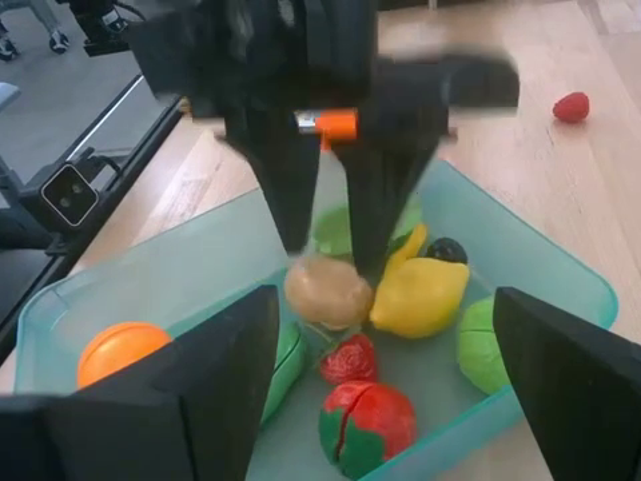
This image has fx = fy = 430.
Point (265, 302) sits 9.3 centimetres from the camera.
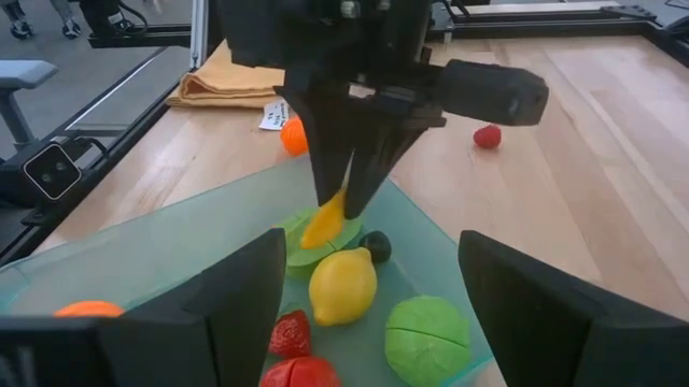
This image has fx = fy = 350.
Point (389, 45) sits 16.8 centimetres from the camera.
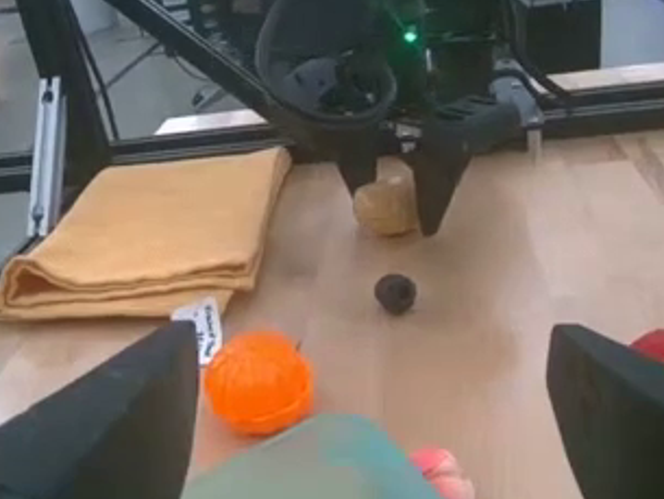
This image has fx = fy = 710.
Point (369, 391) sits 36.3 centimetres from the camera.
